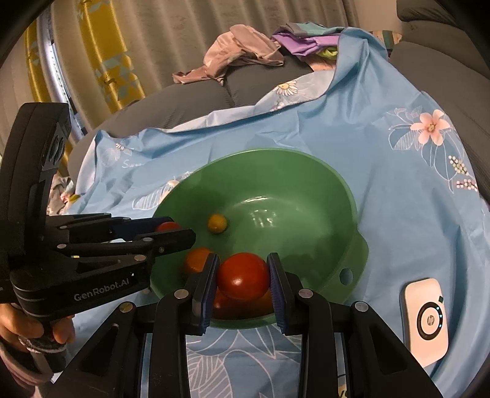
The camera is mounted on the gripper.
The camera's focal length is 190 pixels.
1. If the camera's view of one object were obstructed by the other after lining them up, which would be getting obstructed, the bright red tomato at column 244, row 274 or the small yellow fruit at column 216, row 223?
the small yellow fruit
2. Assuming the bright red tomato at column 244, row 274 and the small yellow fruit at column 216, row 223 were identical in real size, which would cover more pixels, the bright red tomato at column 244, row 274 or the small yellow fruit at column 216, row 223?
the bright red tomato
